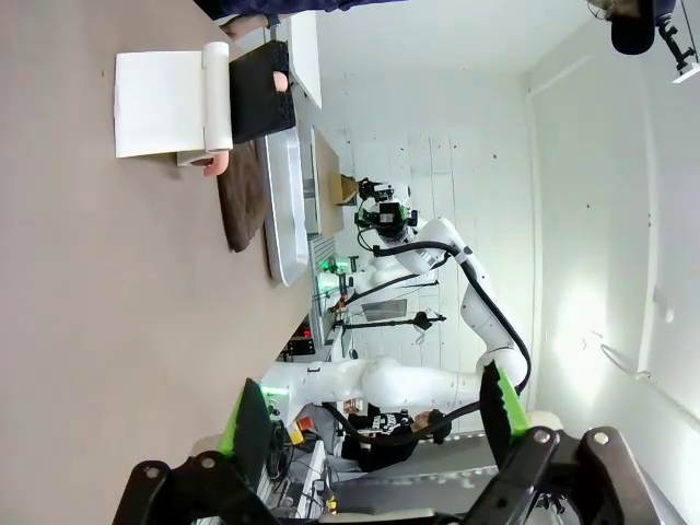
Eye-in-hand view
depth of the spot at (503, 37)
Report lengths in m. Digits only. 2.496
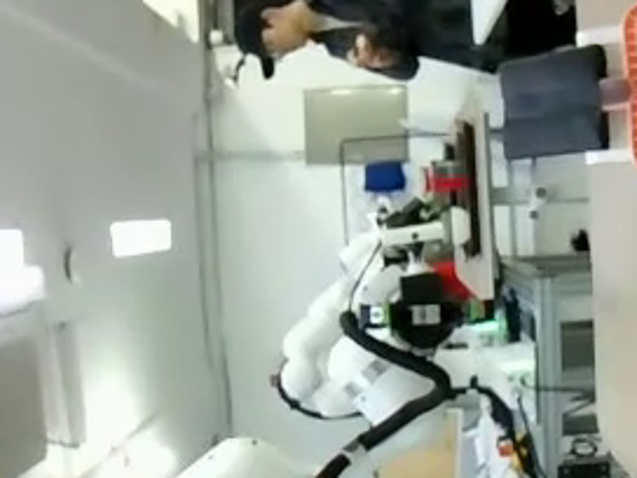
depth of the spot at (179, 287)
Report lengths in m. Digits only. 5.372
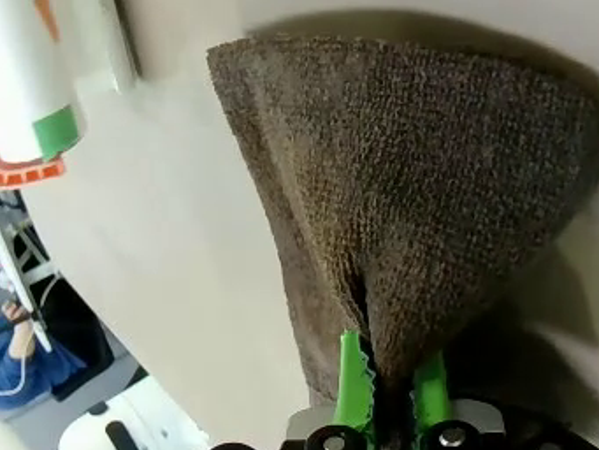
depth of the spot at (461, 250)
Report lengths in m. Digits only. 0.134
